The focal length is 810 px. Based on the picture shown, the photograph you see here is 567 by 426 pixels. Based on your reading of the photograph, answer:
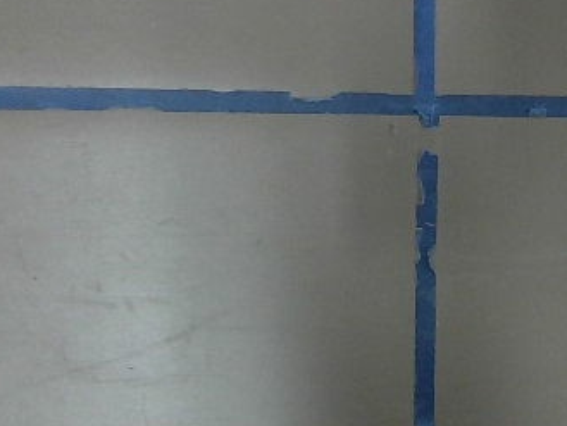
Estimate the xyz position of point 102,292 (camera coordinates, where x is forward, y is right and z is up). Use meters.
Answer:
(0.386, -0.083, -0.036)

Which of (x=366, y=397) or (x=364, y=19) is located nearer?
(x=364, y=19)

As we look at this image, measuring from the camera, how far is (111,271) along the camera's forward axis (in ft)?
1.260

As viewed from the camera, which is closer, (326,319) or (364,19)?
(364,19)

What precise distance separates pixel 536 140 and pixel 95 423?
0.811 ft

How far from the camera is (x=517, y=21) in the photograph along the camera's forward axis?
14.11 inches

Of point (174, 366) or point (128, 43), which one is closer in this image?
point (128, 43)

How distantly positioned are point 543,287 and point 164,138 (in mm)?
192

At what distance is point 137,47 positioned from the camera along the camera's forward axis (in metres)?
0.366

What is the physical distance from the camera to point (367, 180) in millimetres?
373

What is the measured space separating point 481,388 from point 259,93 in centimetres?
17.8

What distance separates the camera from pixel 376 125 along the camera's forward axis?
14.51 inches

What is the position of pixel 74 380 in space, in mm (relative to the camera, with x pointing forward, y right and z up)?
(394, -96, -78)

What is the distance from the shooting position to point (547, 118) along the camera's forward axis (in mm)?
365

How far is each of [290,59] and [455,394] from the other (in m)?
0.179

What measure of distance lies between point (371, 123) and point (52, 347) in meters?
0.181

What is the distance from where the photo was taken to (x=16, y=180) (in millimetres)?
378

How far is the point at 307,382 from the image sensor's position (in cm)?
39.0

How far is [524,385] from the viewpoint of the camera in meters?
0.388

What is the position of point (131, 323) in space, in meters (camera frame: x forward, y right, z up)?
(0.388, -0.070, -0.051)

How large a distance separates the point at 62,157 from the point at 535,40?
0.725 feet
